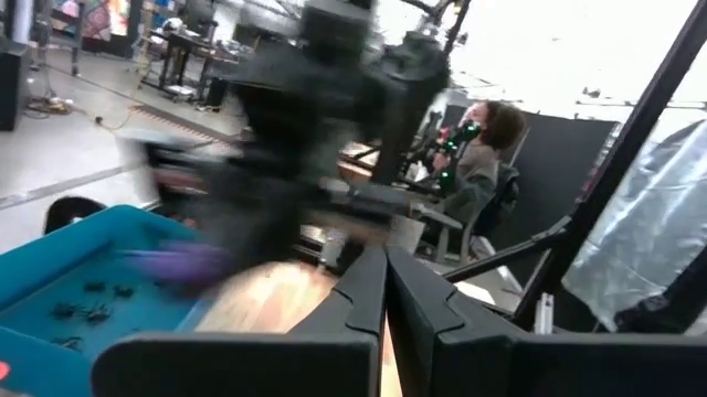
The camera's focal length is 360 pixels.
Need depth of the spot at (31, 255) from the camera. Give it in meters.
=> ~0.37m.
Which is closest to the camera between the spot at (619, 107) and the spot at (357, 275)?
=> The spot at (357, 275).
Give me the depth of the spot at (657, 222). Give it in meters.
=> ~2.07m.
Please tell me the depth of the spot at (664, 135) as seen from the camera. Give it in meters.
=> ~2.28m.
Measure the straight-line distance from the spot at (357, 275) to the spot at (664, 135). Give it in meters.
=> ~3.00m.
